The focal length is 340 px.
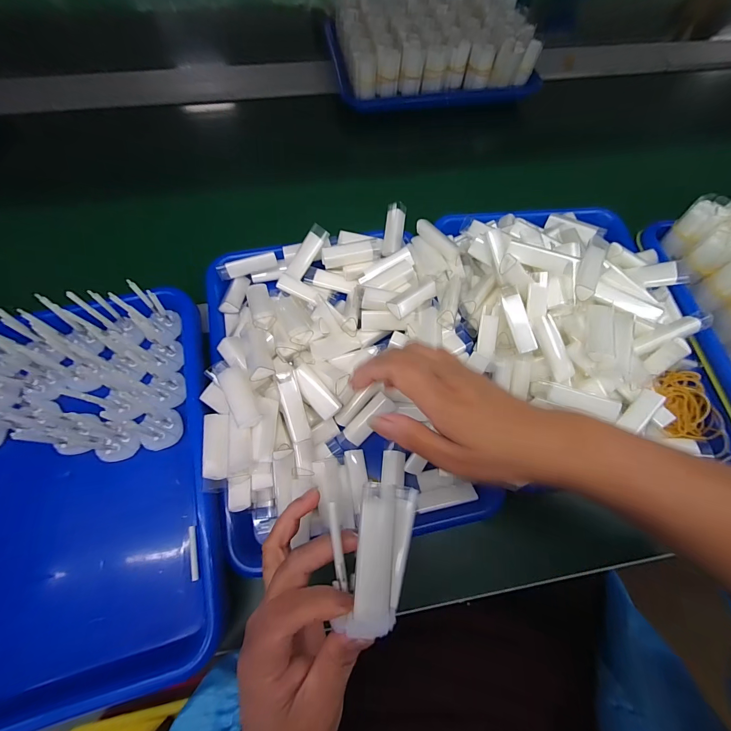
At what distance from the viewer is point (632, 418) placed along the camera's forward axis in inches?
11.80

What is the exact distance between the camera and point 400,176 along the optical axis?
706 millimetres

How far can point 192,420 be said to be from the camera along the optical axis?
30.1 cm

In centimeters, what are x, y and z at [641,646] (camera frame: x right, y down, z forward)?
(23.8, 24.2, 29.3)

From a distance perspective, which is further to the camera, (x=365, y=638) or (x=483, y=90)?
(x=483, y=90)

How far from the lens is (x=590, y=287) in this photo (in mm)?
322

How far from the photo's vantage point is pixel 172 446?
31.0 centimetres

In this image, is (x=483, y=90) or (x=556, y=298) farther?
(x=483, y=90)

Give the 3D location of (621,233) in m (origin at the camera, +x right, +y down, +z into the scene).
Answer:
(0.322, -0.166, 0.428)

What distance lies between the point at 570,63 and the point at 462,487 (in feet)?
2.515

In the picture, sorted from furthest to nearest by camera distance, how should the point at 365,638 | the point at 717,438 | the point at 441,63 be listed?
1. the point at 441,63
2. the point at 717,438
3. the point at 365,638

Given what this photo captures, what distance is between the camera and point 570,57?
1.968 ft

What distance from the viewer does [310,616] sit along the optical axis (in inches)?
6.47

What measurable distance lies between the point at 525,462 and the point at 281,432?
0.652 ft

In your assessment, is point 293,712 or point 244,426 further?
point 244,426

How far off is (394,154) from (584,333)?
558mm

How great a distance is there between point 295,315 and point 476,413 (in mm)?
212

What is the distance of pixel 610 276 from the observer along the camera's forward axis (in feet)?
1.105

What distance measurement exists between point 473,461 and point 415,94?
0.599 meters

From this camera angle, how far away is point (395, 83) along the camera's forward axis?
523 mm

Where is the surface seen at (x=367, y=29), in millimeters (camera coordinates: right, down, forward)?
(3, -507, 512)

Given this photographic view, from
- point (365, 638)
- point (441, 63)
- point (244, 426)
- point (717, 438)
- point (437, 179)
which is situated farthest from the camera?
point (437, 179)

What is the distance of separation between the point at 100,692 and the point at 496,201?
0.906 metres
